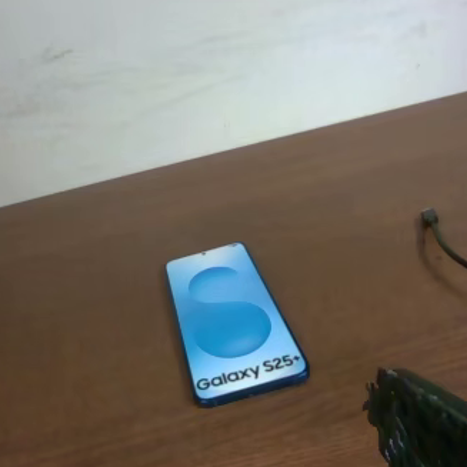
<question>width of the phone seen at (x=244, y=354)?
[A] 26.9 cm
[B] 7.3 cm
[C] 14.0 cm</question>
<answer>B</answer>
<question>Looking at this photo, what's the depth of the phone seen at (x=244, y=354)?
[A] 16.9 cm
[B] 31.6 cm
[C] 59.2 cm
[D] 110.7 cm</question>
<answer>B</answer>
